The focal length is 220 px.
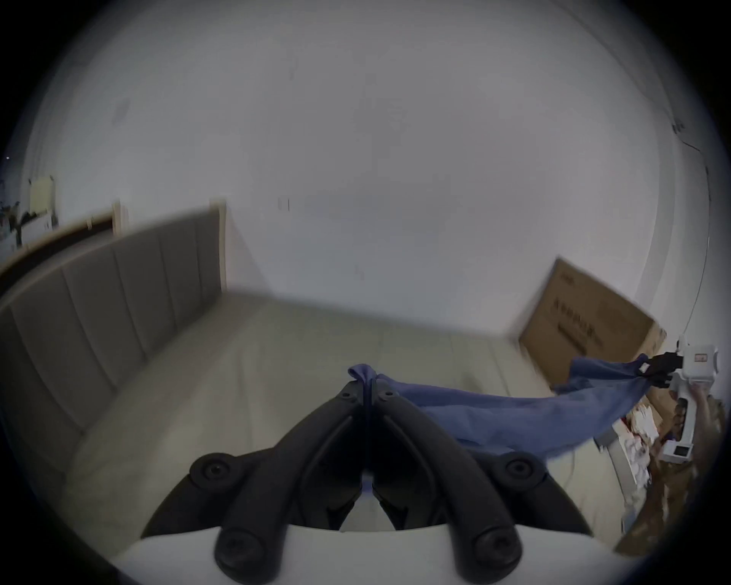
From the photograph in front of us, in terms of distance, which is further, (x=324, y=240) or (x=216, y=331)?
(x=324, y=240)

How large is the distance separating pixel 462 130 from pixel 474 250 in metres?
0.467

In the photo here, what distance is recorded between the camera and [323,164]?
0.658 m

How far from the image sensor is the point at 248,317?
0.685 meters

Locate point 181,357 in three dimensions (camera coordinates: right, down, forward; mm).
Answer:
(-510, 175, 440)

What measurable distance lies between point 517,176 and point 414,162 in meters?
0.435

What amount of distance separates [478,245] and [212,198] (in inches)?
43.03

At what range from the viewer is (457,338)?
0.862m

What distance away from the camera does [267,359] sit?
53.8cm

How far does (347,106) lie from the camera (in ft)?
1.849

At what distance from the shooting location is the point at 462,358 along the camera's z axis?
0.732 metres

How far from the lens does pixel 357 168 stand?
664mm

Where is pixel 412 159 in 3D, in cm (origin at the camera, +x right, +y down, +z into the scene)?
(16.2, -46.4, 64.5)

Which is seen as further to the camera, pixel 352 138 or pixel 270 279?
pixel 270 279

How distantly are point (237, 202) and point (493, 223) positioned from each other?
3.321 feet

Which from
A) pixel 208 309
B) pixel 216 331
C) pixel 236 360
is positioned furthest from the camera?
pixel 208 309

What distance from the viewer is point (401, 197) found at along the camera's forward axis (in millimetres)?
705

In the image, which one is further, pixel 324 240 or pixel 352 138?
pixel 324 240

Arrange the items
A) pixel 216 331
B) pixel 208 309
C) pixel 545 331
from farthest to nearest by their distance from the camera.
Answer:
pixel 545 331 > pixel 208 309 > pixel 216 331

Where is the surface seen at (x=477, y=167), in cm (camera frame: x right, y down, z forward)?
(40.8, -46.2, 64.1)

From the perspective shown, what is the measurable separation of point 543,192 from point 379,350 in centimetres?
94.4

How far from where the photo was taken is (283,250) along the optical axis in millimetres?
793

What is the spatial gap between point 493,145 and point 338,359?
3.066 feet
